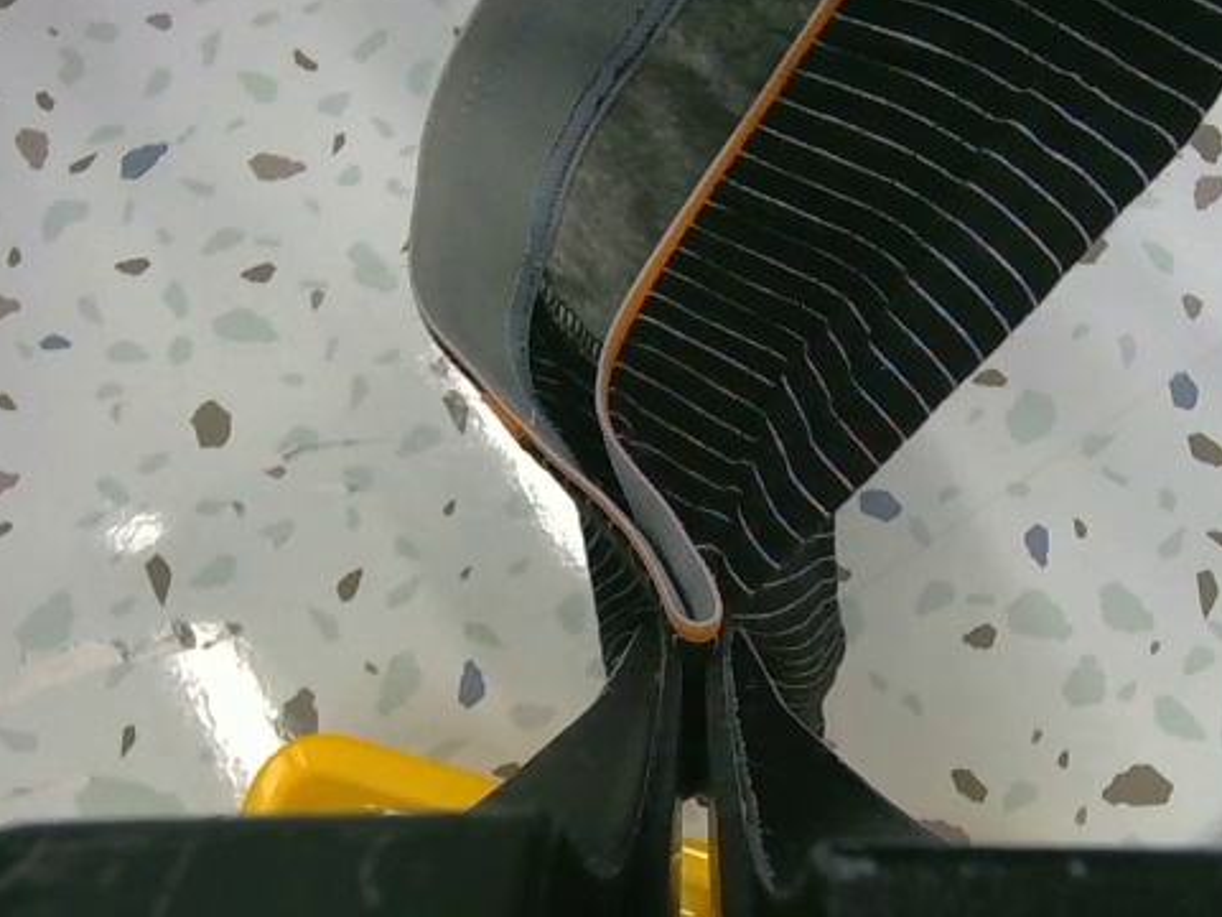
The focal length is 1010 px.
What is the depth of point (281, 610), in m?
0.35
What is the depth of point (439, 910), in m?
0.03
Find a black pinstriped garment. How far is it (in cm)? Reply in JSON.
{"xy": [864, 118], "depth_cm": 13.1}
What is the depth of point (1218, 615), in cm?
36.6
